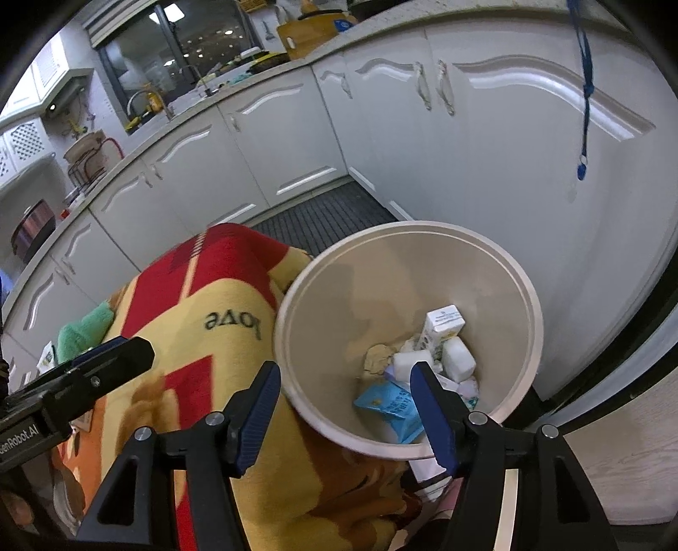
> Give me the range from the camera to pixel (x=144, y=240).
115.8 cm
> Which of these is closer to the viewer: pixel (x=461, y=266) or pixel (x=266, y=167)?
pixel (x=461, y=266)
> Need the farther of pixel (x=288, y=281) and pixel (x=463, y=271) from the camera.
pixel (x=288, y=281)
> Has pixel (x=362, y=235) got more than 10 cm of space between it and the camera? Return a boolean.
true
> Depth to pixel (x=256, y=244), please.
33.6 cm
